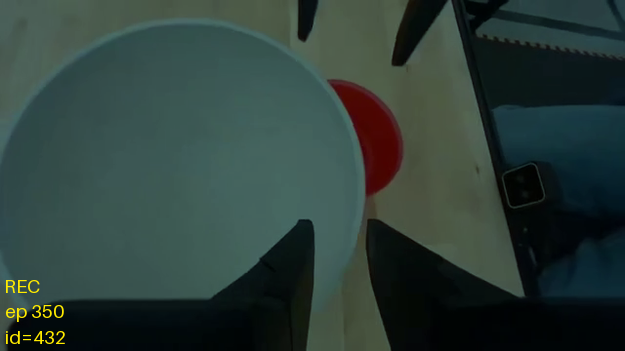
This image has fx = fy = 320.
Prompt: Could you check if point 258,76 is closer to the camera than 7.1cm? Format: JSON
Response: {"result": false}

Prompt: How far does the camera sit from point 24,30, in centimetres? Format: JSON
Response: {"result_cm": 30.5}

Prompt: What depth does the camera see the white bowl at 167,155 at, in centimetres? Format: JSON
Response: {"result_cm": 19.4}

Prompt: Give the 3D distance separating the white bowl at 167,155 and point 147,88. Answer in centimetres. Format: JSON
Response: {"result_cm": 4.2}

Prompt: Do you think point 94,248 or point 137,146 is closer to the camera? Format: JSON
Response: {"result": "point 94,248"}

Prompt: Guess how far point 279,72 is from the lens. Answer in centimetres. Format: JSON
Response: {"result_cm": 16.6}

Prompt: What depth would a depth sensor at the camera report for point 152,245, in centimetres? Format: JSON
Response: {"result_cm": 18.0}

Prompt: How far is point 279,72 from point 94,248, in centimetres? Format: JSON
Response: {"result_cm": 13.0}

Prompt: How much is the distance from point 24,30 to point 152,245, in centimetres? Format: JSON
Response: {"result_cm": 29.1}

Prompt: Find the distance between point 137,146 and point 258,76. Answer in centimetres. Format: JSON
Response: {"result_cm": 8.1}

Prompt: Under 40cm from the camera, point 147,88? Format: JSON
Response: {"result": true}

